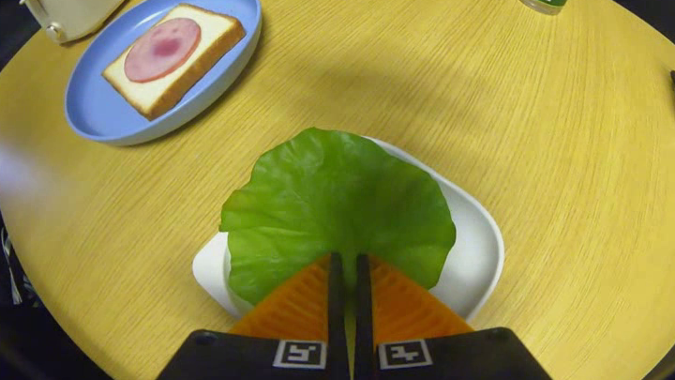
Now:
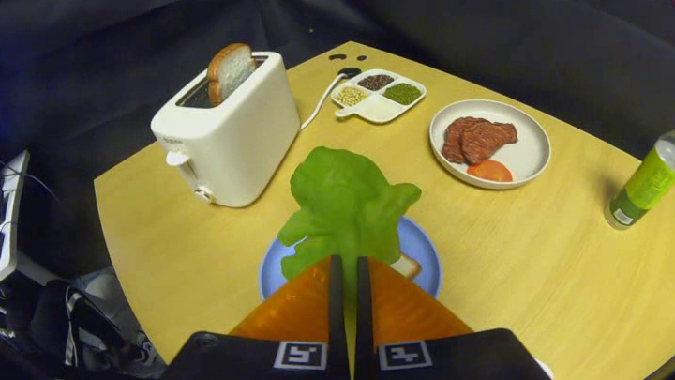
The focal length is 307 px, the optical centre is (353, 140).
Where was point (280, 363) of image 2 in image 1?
on the gripper
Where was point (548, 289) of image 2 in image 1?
[443, 54]
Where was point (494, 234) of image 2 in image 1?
[354, 0]
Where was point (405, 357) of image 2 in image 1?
on the gripper
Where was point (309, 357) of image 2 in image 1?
on the gripper
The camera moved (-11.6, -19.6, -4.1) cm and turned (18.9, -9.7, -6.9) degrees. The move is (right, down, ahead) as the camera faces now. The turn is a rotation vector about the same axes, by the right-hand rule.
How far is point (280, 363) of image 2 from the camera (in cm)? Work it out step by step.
In image 1: it moves with the camera, so can't triangulate
Depth by eye ~ 5.7 cm
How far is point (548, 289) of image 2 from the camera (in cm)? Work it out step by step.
In image 1: (443, 54)
Lens distortion: too large to triangulate
Depth by eye ~ 27.2 cm
